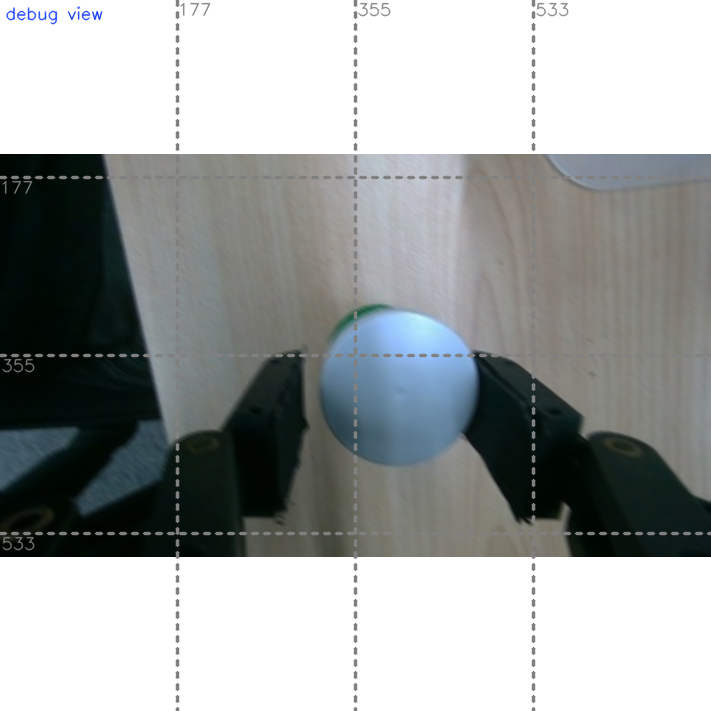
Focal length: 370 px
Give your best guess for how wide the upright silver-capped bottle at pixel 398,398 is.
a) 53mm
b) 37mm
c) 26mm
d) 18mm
b
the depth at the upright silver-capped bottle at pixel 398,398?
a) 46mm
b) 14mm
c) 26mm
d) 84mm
d
